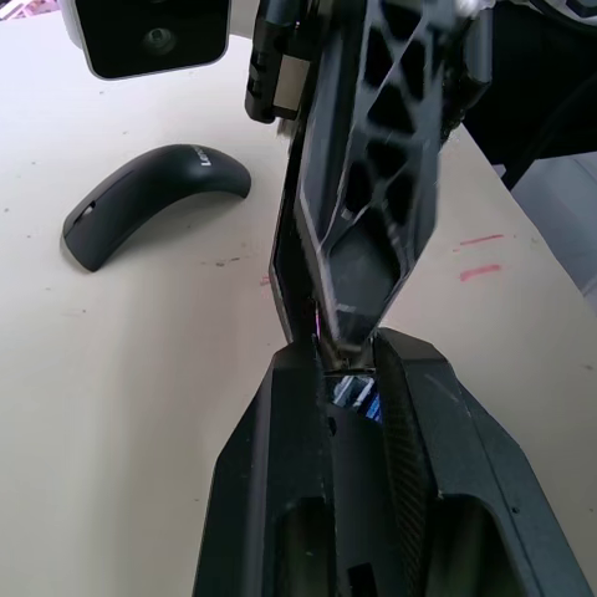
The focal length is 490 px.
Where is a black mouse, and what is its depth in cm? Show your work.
Pixel: (172, 173)
Opposite edges: (65, 239), (231, 157)
Size in the image = √((231 − 65)² + (239 − 157)²) = 185 px
Real size ≈ 10.8 cm
Distance from the camera = focal length × real size / size in the image = 490 × 10.8 / 185 = 28.6 cm
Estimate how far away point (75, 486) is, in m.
0.198
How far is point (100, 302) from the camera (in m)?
0.259
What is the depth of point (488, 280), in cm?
23.4
